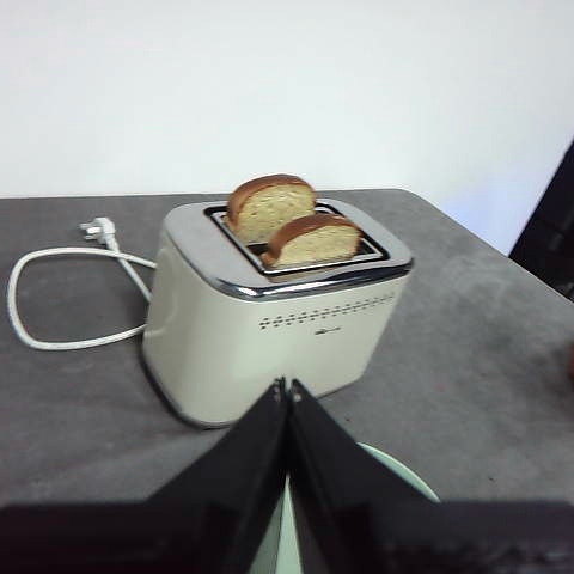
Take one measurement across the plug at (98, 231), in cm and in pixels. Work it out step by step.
Physical size ~ 4.2 cm
Edges: (85, 237), (114, 225)
Apparent size = sqrt((114 - 85)**2 + (237 - 225)**2) = 31 px
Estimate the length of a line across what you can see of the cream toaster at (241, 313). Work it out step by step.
Physical size ~ 24.7 cm
Edges: (149, 315), (391, 310)
Apparent size = sqrt((391 - 149)**2 + (315 - 310)**2) = 242 px
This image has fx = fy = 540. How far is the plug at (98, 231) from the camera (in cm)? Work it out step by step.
Distance from the camera = focal length * physical size / apparent size = 540 * 4.2 / 31 = 73.2 cm
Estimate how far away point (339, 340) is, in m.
0.540
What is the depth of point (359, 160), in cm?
116.2
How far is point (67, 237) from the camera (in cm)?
75.1
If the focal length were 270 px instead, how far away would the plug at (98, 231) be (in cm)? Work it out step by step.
Distance from the camera = focal length * physical size / apparent size = 270 * 4.2 / 31 = 36.6 cm
